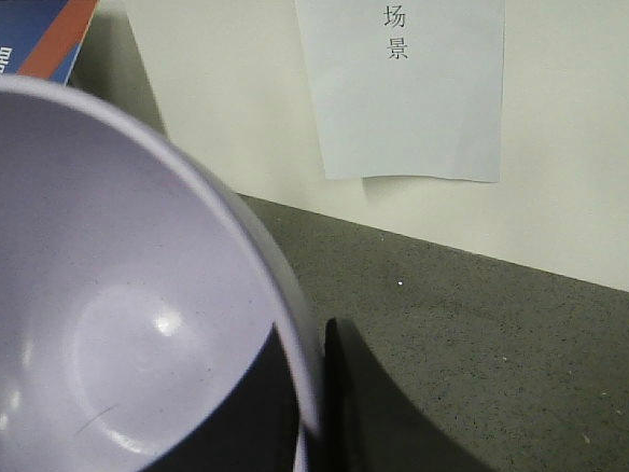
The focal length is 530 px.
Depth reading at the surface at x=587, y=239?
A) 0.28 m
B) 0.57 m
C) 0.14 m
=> B
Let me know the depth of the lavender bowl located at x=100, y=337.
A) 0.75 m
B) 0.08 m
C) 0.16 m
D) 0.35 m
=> C
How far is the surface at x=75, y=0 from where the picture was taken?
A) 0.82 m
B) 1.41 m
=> A
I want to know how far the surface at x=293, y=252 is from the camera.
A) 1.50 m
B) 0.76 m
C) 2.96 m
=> B
